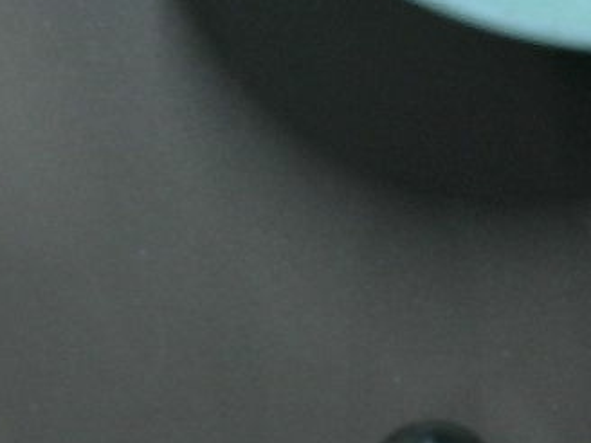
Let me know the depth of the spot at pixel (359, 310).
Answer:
About 0.158 m
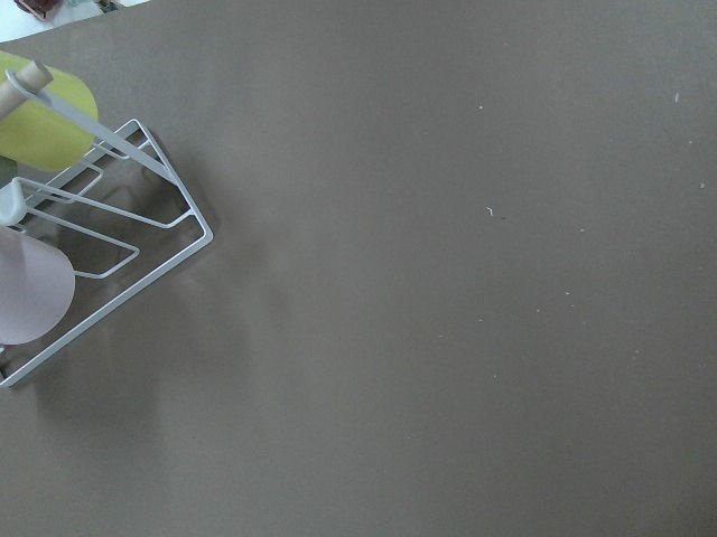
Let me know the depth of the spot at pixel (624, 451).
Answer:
About 0.367 m
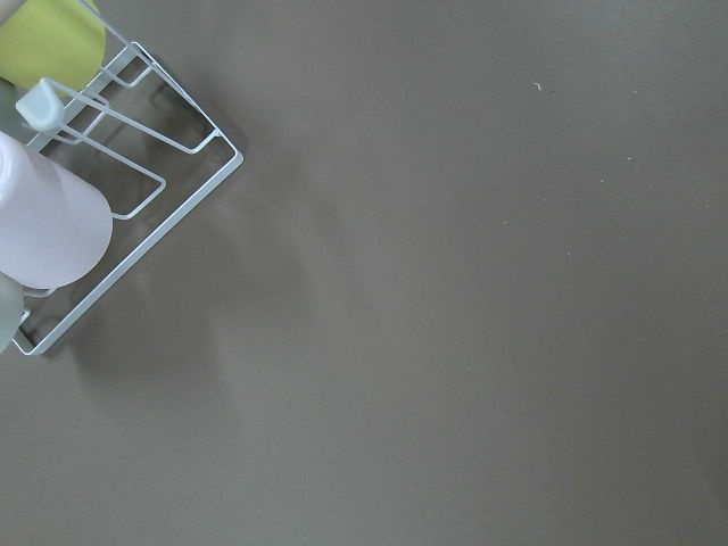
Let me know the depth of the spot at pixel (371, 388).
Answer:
About 0.386 m
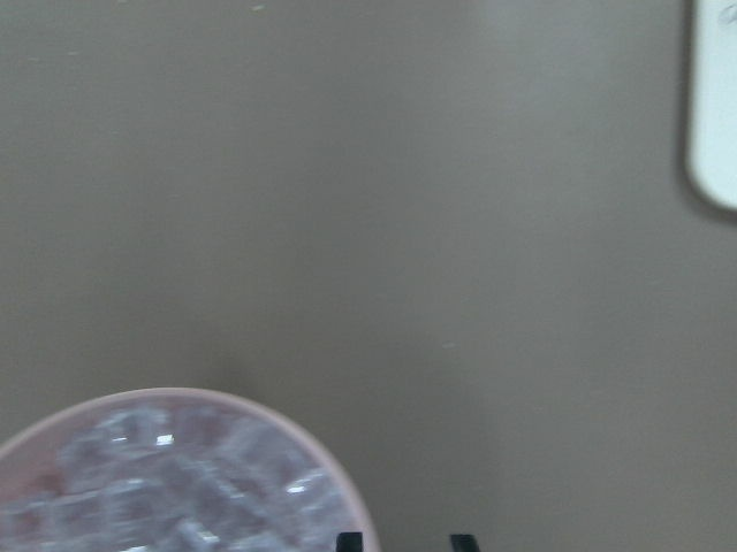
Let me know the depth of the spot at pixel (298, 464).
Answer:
About 0.261 m
